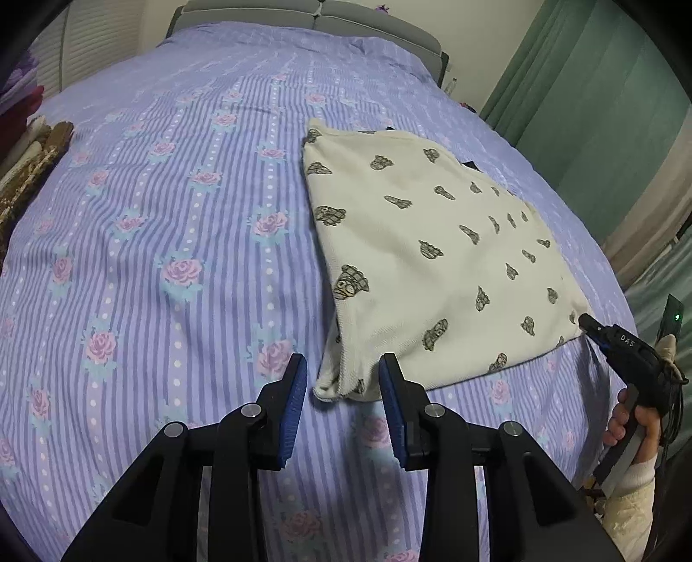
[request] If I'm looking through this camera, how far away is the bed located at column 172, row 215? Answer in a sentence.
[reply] The bed located at column 172, row 215 lies at roughly 6 in from the camera.
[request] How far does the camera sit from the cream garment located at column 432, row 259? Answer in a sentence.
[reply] From where the picture was taken, the cream garment located at column 432, row 259 is about 6 in away.
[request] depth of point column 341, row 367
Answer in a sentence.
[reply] The distance from the camera to point column 341, row 367 is 4 in.
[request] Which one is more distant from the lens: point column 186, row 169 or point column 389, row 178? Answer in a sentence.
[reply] Comparing point column 389, row 178 and point column 186, row 169, the more distant object is point column 389, row 178.
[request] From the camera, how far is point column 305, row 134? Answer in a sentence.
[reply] Point column 305, row 134 sits 9 in from the camera.
